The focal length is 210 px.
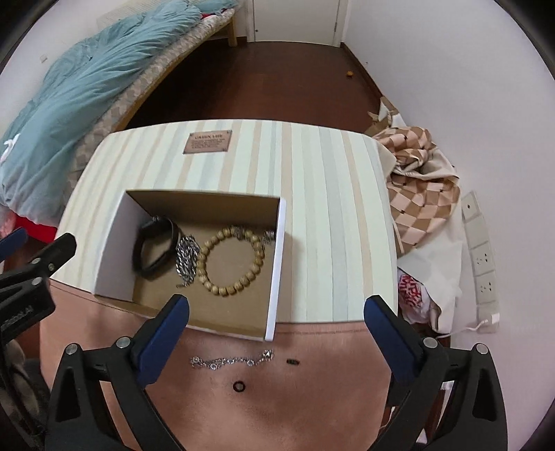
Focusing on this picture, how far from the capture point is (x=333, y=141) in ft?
1.01

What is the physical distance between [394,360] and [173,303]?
10.1 centimetres

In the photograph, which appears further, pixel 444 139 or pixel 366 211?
pixel 444 139

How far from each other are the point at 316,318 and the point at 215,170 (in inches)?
9.15

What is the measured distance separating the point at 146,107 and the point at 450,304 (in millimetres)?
1806

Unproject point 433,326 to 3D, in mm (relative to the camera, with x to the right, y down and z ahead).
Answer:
(460, 264, 458)

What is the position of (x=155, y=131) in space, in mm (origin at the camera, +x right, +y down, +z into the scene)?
(-225, -196, 321)

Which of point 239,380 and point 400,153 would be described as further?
point 400,153

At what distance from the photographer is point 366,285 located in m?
0.23

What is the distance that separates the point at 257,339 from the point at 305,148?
10.43 inches

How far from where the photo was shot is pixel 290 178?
0.28m

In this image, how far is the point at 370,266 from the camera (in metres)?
0.24

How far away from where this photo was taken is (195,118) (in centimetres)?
97.1

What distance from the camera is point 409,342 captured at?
0.06 meters

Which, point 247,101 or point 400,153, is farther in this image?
point 247,101

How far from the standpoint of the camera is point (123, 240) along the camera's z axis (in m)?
0.20

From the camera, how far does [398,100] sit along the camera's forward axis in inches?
32.69
